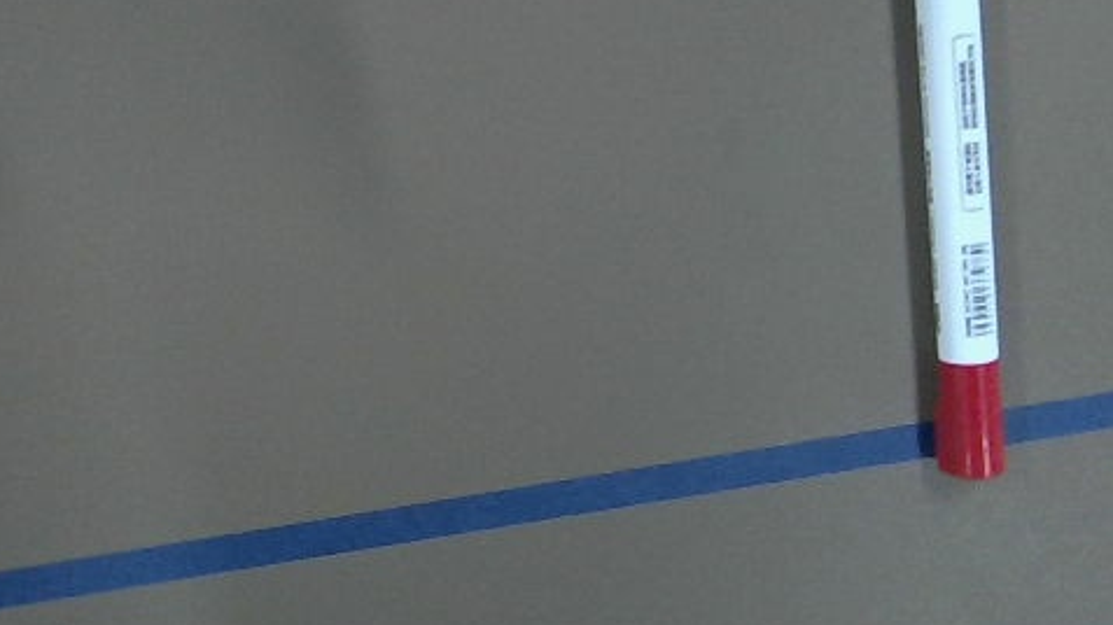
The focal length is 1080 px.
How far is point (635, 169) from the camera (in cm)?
28.8
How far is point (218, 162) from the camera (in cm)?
28.0
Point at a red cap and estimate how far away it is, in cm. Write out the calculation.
Pixel: (967, 418)
Edge pixels: (970, 367), (970, 479)
Size in pixels = 479 - 367 = 112 px
Actual size: about 3.0 cm
Depth = focal length * actual size / size in pixels = 1080 * 3.0 / 112 = 28.9 cm
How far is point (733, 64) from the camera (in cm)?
28.8
